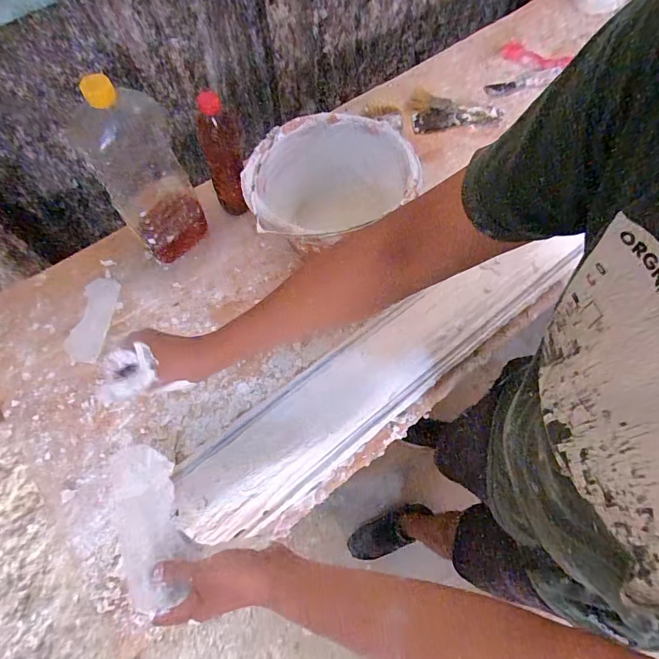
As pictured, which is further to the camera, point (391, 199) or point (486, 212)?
point (391, 199)

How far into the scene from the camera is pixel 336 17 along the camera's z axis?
1.26m

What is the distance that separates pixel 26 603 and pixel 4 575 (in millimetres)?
107

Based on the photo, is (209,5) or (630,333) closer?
(630,333)

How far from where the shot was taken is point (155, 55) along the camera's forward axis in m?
1.07

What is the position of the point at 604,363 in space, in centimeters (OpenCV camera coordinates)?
(17.0, 2.1, 25.2)

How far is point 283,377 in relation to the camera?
25.71 inches

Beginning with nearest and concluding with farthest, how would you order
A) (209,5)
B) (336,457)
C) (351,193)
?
(336,457) → (351,193) → (209,5)

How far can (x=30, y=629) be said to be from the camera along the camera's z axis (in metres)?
1.17

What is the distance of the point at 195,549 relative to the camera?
17.56 inches

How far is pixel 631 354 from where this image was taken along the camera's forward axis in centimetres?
23.0

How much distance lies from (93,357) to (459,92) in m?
0.92

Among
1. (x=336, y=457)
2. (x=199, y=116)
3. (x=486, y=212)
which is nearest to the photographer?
(x=486, y=212)

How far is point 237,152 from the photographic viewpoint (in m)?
1.51

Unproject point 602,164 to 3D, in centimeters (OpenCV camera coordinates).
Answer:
(17.9, -10.9, 26.8)

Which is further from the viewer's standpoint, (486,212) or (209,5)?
(209,5)

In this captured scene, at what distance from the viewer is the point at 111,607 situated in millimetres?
518

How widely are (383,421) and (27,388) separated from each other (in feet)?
1.81

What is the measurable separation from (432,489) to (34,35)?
5.189ft

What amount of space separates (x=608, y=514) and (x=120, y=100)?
25.18 inches

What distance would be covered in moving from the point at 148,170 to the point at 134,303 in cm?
22.2

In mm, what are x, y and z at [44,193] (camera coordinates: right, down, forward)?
(-792, -377, 1137)

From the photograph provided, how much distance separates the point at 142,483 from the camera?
458 mm
